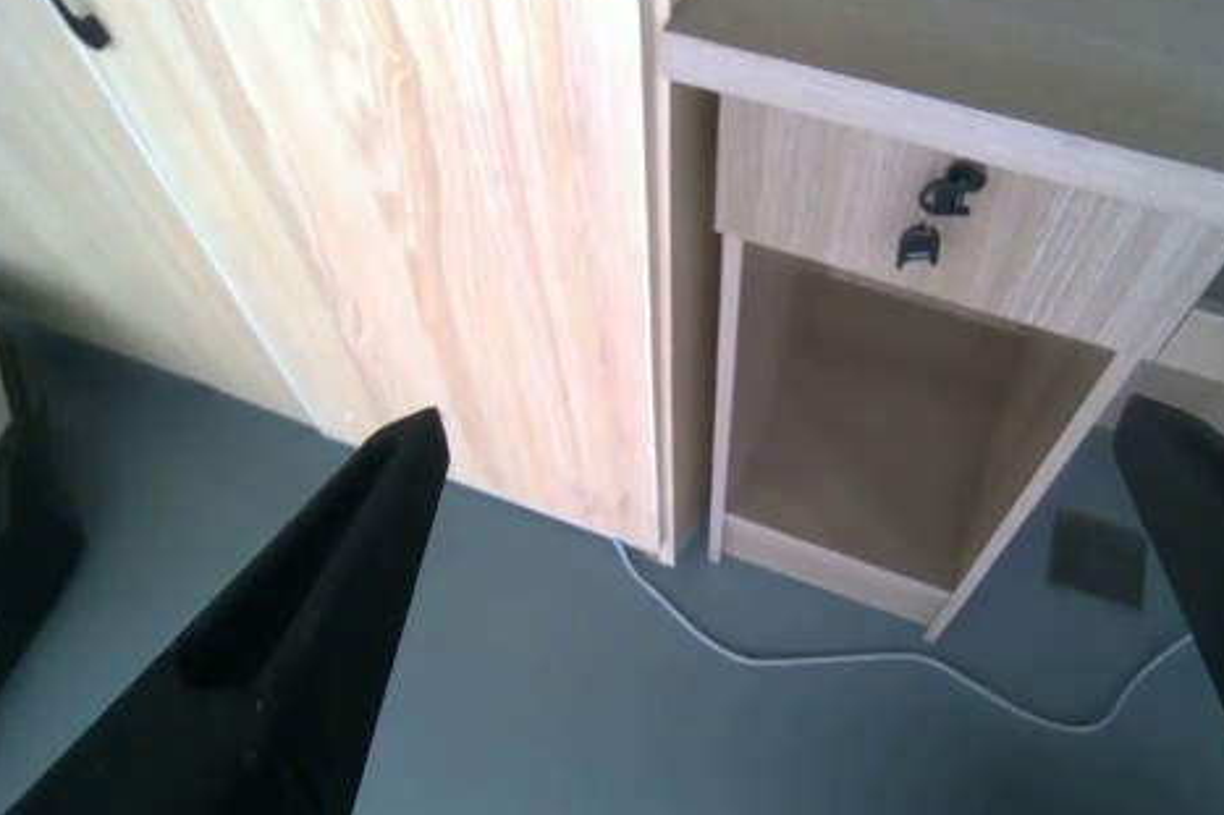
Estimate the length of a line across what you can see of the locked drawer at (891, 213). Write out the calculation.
True size ≈ 28.1 cm
Edge pixels: (719, 167), (1195, 295)
Apparent size = sqrt((1195 - 719)^2 + (295 - 167)^2) = 493 px
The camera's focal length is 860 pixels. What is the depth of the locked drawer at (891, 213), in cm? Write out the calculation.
Distance from the camera = focal length * true size / apparent size = 860 * 28.1 / 493 = 49.0 cm
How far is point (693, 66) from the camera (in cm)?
45.2
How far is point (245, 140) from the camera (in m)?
0.612
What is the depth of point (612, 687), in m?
0.978
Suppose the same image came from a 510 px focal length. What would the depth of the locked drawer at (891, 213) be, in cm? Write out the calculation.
Distance from the camera = focal length * true size / apparent size = 510 * 28.1 / 493 = 29.1 cm
